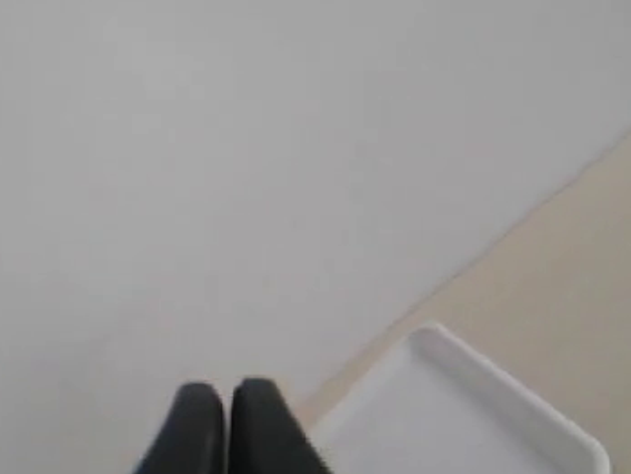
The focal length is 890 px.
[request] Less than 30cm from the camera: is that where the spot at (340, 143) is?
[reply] No
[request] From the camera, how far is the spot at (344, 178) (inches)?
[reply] About 25.9in from the camera.
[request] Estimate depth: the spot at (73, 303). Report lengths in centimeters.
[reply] Maybe 67.0cm.
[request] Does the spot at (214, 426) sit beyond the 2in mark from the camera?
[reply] Yes
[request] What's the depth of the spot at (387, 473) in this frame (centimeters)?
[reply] 58.3cm from the camera.
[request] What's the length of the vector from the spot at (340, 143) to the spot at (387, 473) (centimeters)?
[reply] Straight line: 22.9cm.
